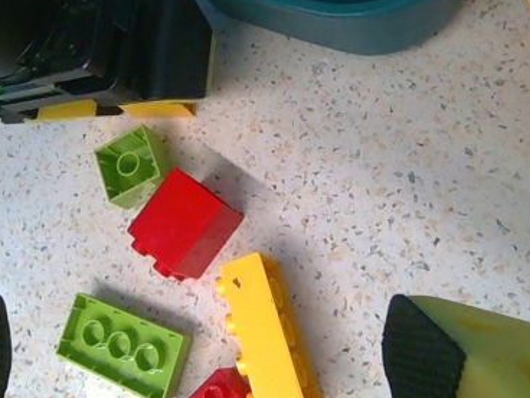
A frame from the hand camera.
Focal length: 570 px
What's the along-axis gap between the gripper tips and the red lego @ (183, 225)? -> 5.5 in
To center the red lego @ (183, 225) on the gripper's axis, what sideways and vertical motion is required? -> 0.2 in left, 3.4 in down
